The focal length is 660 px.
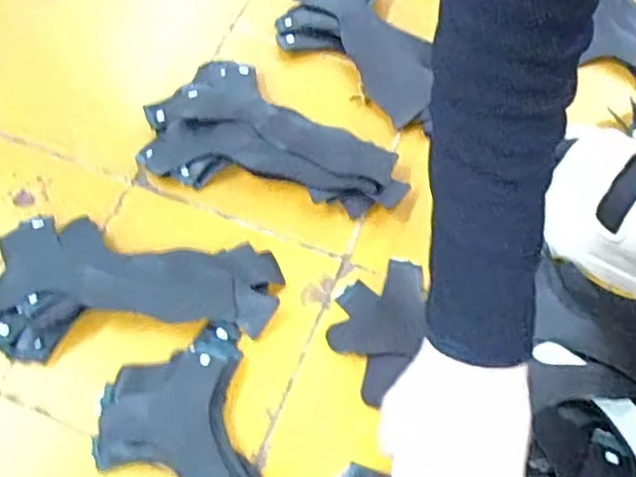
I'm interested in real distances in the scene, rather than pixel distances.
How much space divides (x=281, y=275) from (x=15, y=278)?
20.4 centimetres

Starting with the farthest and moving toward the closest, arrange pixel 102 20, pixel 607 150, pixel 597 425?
pixel 102 20, pixel 607 150, pixel 597 425

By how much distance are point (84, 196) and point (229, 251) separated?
14.0 cm

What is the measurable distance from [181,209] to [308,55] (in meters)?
0.200

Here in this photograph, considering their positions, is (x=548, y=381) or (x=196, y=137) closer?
(x=548, y=381)

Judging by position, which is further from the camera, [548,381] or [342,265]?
[342,265]

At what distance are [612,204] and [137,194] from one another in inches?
14.94

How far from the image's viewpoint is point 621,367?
48.1 centimetres

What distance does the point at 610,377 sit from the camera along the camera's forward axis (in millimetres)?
476

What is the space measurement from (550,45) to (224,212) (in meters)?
0.334

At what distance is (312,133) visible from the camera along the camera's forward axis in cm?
58.2

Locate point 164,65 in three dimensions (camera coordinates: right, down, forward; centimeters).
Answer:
(-17.3, -19.5, 73.7)

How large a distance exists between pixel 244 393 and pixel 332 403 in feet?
0.214

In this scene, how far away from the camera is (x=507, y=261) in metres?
0.315

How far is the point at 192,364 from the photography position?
0.479 m

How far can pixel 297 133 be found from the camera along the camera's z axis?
1.901ft

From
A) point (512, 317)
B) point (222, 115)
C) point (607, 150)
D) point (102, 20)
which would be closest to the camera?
point (512, 317)

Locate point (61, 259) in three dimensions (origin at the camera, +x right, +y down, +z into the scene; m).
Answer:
(-0.202, 0.016, 0.514)

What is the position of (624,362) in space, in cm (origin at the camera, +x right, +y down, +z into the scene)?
(22.1, 9.0, 48.3)

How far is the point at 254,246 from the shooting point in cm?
53.8

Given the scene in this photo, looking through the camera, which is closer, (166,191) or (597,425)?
(597,425)

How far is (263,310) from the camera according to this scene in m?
0.502

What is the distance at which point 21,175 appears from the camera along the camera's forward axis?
56.7 cm
